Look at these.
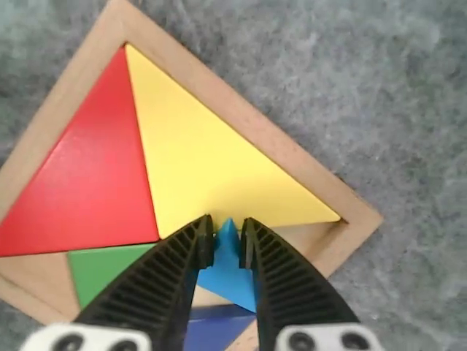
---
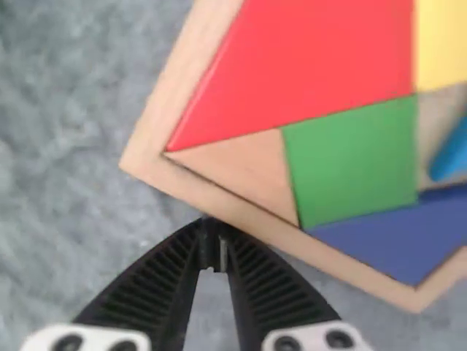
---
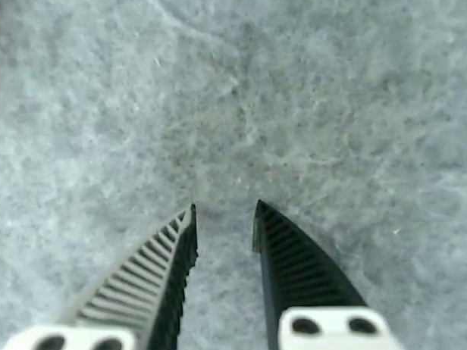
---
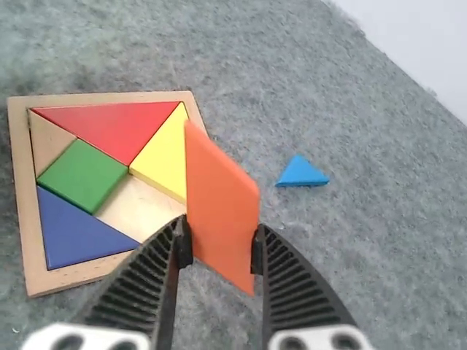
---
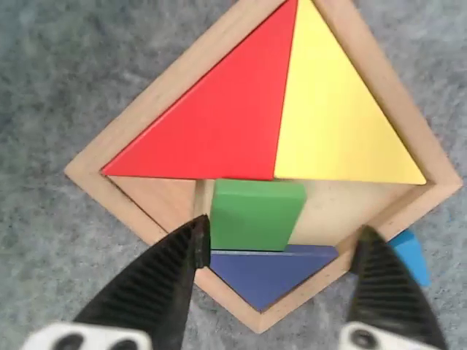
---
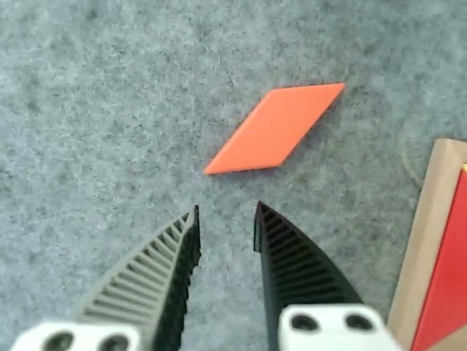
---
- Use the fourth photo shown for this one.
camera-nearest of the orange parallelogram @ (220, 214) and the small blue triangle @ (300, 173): The orange parallelogram
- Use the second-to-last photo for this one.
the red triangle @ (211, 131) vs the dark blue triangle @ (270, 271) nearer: The red triangle
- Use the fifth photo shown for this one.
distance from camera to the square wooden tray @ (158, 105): 12.6 centimeters
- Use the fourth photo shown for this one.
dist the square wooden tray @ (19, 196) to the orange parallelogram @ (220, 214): 13.3 centimeters
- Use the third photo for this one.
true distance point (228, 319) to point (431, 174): 10.0 centimeters
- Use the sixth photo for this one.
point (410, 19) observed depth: 15.7 centimeters
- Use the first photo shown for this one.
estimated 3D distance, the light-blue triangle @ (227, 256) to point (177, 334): 4.3 centimeters
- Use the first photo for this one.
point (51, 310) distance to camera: 14.1 centimeters
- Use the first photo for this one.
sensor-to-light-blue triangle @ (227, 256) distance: 13.0 centimeters
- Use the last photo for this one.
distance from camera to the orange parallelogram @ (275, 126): 14.9 centimeters
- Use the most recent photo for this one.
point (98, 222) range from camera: 15.6 centimeters
